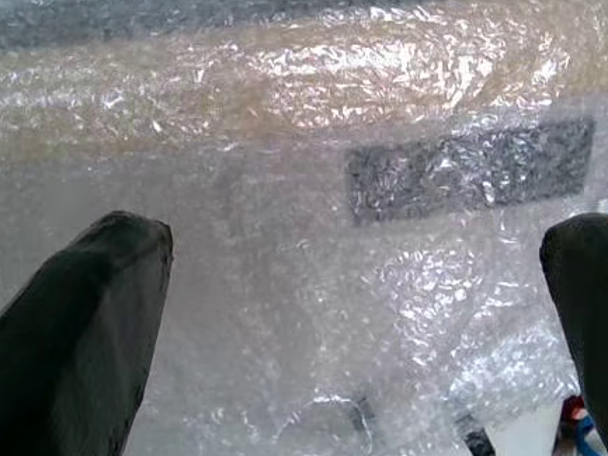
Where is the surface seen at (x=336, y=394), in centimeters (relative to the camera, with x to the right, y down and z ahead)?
(2.0, 10.5, 36.5)

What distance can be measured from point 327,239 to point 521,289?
0.423 feet

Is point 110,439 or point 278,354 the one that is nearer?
point 110,439

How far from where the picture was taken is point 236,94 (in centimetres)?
27.8

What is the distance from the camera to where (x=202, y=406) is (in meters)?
0.36

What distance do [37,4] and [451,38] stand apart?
0.21 metres

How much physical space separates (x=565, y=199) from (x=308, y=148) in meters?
0.16

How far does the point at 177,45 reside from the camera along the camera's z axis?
10.67 inches

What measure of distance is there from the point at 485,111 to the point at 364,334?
0.15m

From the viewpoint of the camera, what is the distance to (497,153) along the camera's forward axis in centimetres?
30.9

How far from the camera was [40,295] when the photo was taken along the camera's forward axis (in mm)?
69

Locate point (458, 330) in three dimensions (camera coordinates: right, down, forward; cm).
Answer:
(9.5, 6.3, 35.4)

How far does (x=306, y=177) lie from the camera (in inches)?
11.82

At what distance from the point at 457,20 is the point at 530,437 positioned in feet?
1.13

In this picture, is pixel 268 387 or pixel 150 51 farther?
pixel 268 387

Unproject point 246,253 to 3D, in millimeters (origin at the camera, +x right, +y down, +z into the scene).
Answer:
(-32, 13, 315)

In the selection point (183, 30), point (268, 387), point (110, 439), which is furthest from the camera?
point (268, 387)

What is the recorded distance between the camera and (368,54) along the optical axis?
27.8 centimetres

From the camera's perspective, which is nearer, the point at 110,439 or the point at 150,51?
the point at 110,439

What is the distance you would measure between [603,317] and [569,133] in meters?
0.26

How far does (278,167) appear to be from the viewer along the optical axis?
0.30 metres

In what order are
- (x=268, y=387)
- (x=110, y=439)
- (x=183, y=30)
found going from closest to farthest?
(x=110, y=439)
(x=183, y=30)
(x=268, y=387)

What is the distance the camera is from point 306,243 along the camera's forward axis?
317 mm
